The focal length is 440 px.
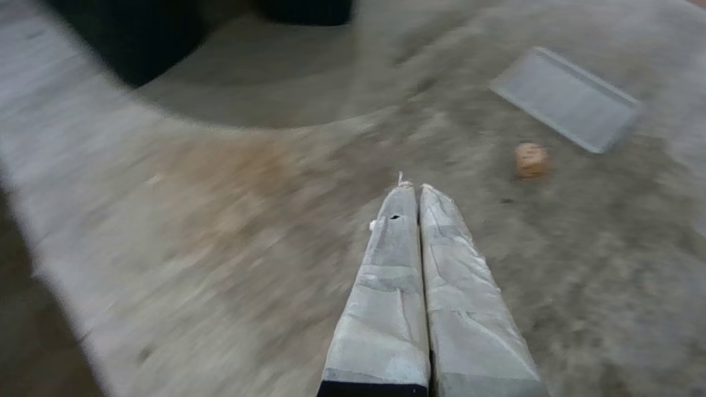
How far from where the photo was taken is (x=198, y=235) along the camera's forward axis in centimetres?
81.6

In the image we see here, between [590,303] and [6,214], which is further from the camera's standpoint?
[6,214]

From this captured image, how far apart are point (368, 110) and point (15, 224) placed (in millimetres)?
727

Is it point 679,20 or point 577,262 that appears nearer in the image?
point 577,262

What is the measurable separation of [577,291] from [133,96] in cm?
101.1

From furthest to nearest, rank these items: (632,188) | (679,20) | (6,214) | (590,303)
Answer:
(679,20)
(6,214)
(632,188)
(590,303)

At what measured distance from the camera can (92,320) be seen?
743mm

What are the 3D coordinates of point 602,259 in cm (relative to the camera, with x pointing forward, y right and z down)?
(73.8, 44.4, 10.9)

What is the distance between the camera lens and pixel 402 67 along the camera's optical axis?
3.334 ft

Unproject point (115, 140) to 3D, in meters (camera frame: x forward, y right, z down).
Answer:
(0.950, -0.503, -0.122)

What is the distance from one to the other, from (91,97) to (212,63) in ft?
0.919

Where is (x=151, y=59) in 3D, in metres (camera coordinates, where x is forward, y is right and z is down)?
(0.995, -0.445, -0.308)

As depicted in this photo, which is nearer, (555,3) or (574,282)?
(574,282)

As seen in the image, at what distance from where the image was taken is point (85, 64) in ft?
3.549

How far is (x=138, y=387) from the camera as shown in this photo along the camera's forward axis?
0.680 metres

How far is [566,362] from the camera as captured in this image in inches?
25.74

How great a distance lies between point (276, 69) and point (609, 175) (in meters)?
0.759

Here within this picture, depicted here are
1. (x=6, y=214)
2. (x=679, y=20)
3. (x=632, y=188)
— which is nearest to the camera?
(x=632, y=188)

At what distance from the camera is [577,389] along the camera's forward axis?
0.632 m

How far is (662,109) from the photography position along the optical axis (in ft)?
2.976

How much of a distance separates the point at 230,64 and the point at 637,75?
3.090 ft

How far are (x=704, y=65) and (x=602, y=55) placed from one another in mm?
232

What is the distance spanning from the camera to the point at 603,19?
1.070 m
